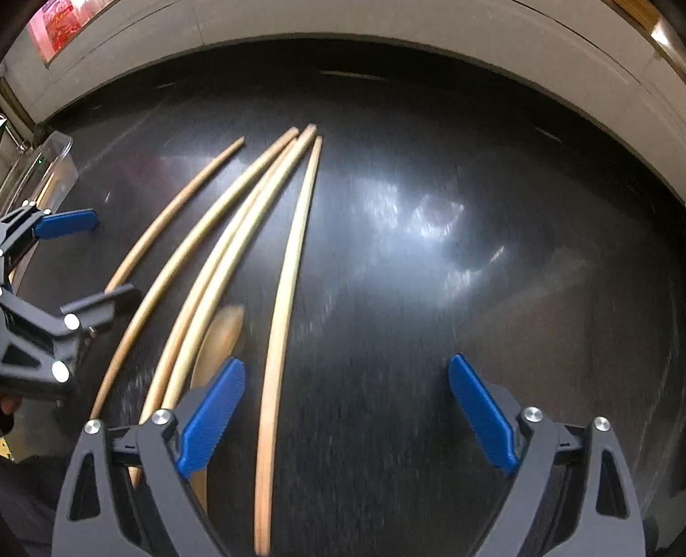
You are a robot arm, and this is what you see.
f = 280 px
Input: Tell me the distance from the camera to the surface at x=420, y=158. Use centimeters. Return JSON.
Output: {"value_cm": 15.4}
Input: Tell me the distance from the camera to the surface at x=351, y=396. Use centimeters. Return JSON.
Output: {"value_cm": 10.8}
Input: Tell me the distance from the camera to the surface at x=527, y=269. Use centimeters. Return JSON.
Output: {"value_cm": 12.7}
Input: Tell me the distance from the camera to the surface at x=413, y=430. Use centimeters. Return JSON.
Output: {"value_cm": 10.2}
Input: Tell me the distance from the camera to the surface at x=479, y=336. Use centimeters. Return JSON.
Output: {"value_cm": 11.5}
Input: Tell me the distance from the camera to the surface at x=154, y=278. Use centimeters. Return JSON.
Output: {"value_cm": 12.9}
